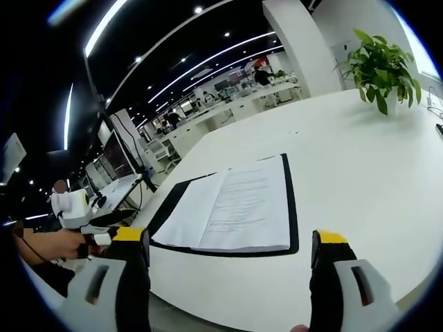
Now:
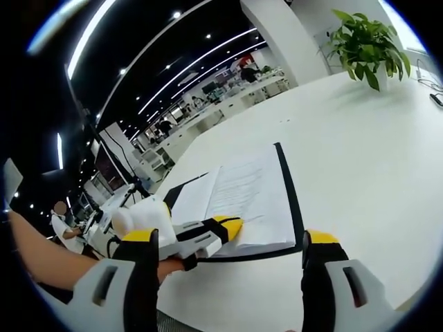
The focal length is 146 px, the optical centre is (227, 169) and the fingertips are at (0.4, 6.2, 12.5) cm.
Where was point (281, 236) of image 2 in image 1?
[279, 239]
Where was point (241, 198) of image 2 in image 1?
[246, 201]
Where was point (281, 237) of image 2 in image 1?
[279, 239]
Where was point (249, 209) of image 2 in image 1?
[252, 211]
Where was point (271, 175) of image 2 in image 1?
[275, 183]
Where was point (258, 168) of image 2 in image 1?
[264, 175]
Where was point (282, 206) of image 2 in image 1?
[281, 212]
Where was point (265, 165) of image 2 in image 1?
[270, 174]
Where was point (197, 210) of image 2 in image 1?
[203, 207]
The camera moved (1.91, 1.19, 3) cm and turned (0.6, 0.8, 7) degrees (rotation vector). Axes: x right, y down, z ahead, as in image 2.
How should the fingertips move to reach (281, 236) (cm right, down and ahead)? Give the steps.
Same point in image 1: (279, 239)
Lens distortion: too large to triangulate
Depth by eye ~ 18.4 cm
Right of the camera ~ 7.8 cm
Down from the camera ~ 9.7 cm
Offset = (right, down, depth) - fingertips = (7.8, 9.7, 18.4) - (0.4, 6.2, 12.5) = (7.4, 3.5, 5.9) cm
Is that point where the fingertips would close? no
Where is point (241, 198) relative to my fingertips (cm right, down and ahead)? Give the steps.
Same point in image 1: (246, 201)
Lens distortion: small
Without the rotation = (246, 201) rotated by (-0.6, -0.8, -7) degrees = (248, 200)
Parallax in x = 248 - 241 = 7 px, too small to triangulate
Depth by eye ~ 30.2 cm
Right of the camera ~ 3.1 cm
Down from the camera ~ 6.2 cm
Offset = (right, down, depth) - fingertips = (3.1, 6.2, 30.2) - (0.4, 6.2, 12.5) = (2.7, 0.0, 17.7) cm
Is that point where the fingertips would close? no
